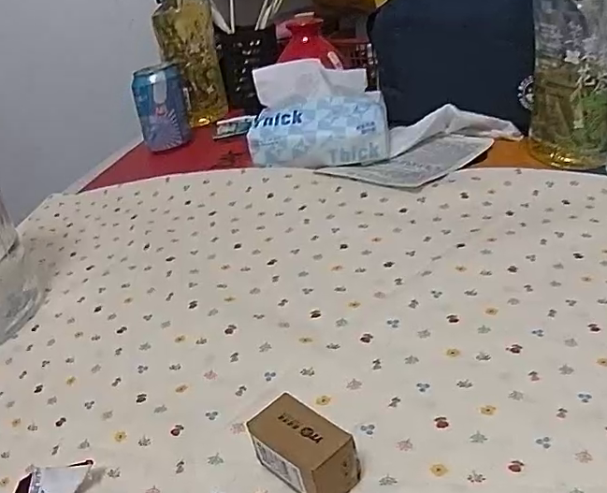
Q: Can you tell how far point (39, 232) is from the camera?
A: About 599 mm from the camera.
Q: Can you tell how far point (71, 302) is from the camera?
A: About 448 mm from the camera.
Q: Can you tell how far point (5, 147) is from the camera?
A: About 1273 mm from the camera.
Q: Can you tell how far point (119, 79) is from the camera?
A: About 1107 mm from the camera.
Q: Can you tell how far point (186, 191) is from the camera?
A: About 599 mm from the camera.
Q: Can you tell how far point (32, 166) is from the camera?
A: About 1277 mm from the camera.
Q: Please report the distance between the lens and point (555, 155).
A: 550 mm.
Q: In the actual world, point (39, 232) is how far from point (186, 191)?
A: The distance is about 175 mm.
